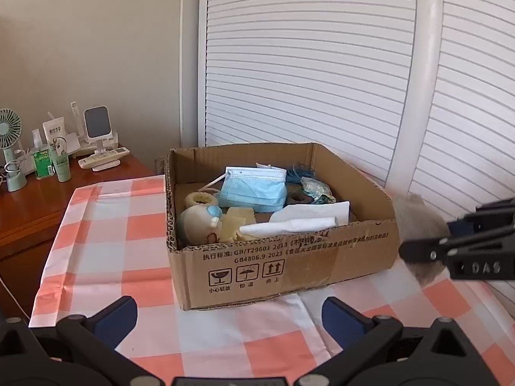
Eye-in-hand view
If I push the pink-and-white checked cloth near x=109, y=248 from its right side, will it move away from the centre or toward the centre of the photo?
away from the centre
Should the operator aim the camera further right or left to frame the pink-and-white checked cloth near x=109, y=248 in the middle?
left
